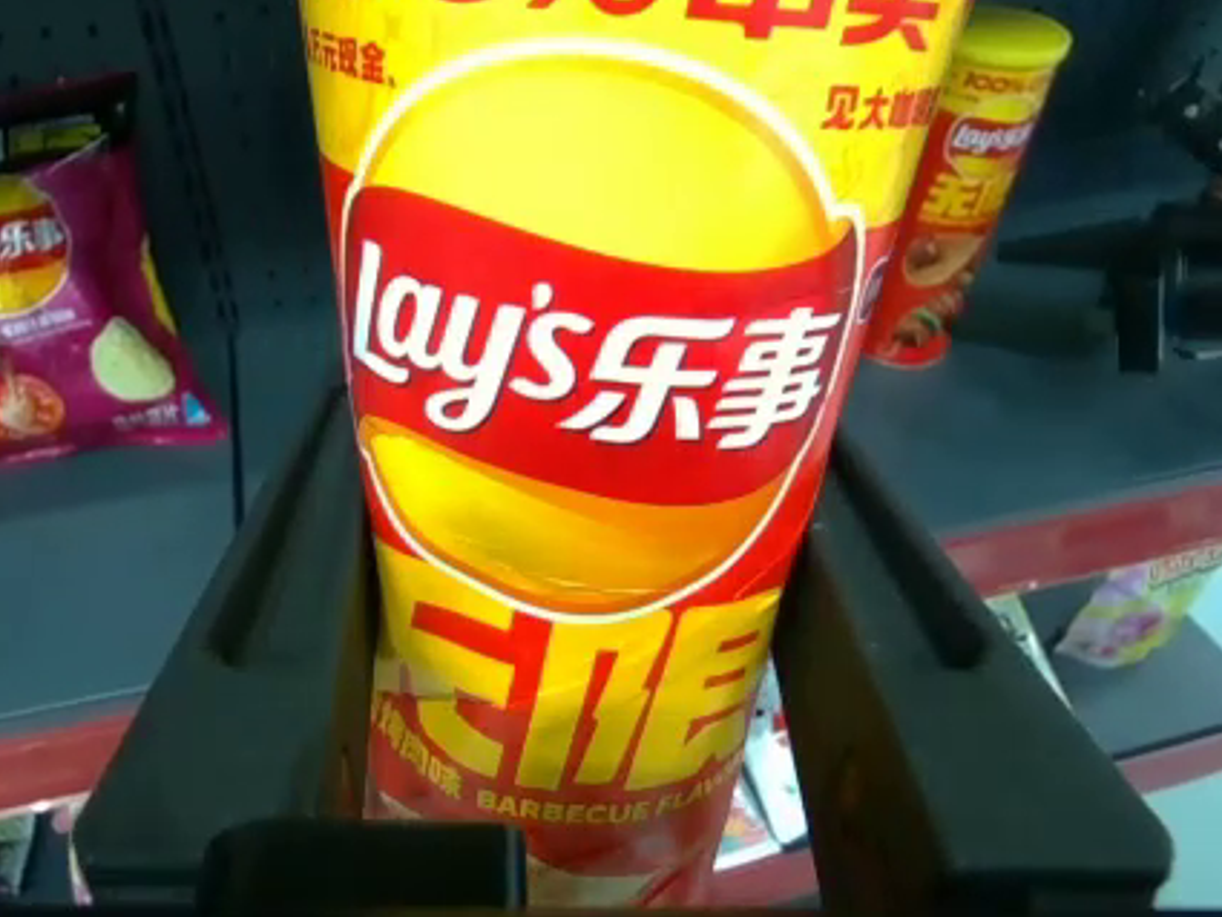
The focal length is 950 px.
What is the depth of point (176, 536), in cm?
50.8
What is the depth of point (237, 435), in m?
0.58
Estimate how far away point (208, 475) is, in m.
0.55
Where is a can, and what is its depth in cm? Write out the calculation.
Position in the image: (1013, 47)
Opposite edges: (885, 360), (1028, 11)
Size in the image = sqrt((1028 - 885)^2 + (360 - 11)^2) = 377 px
Physical size ≈ 21.0 cm
Distance = focal length * physical size / size in the image = 950 * 21.0 / 377 = 52.9 cm
